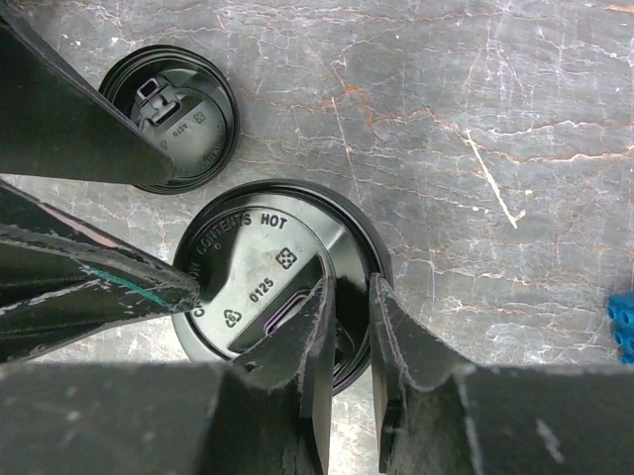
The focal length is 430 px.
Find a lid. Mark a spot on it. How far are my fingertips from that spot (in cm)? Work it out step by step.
Where the fingertips would meet: at (352, 287), depth ≈ 15.0 cm
Lid: at (165, 86), depth ≈ 28.2 cm
Ahead = object depth - fingertip depth = 28.2 - 15.0 = 13.2 cm
Right of the fingertips ≈ -12.5 cm
Down from the fingertips ≈ -11.8 cm
Straight-line distance = √(ahead² + right² + down²) = √(13.2² + (-12.5)² + (-11.8)²) = 21.7 cm
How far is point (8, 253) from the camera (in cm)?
10.2
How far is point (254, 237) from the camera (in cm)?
16.0
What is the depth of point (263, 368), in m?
0.074
